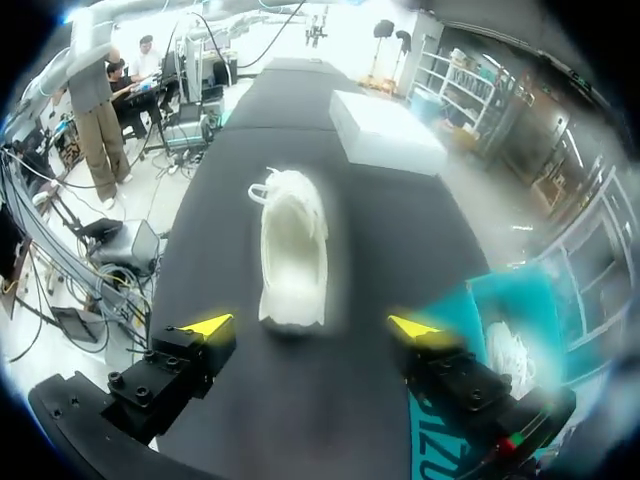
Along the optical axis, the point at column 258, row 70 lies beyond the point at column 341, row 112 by 98.4 inches.
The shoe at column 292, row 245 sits 10.0 inches from the camera.
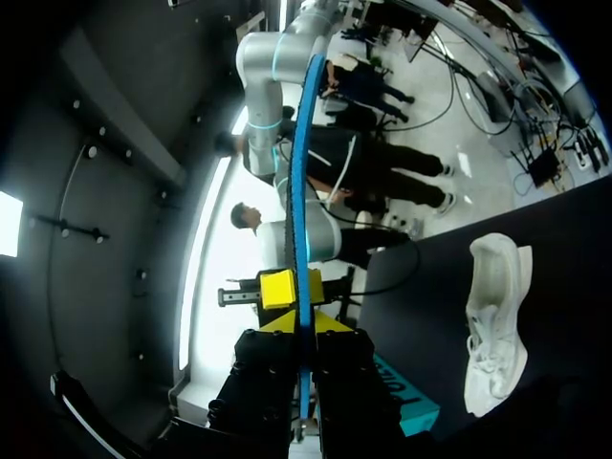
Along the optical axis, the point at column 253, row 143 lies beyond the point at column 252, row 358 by 19.6 inches.
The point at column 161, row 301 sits 101.8 inches from the camera.
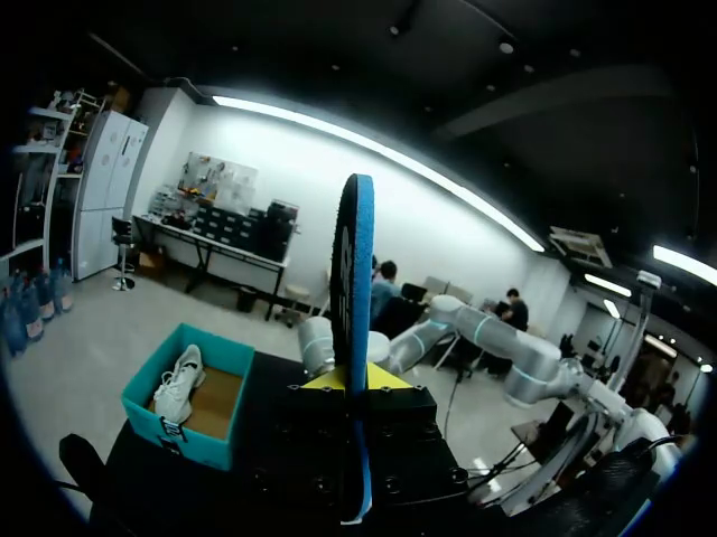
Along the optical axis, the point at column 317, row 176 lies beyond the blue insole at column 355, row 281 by 110.4 inches.
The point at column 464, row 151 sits 113.3 inches from the camera.
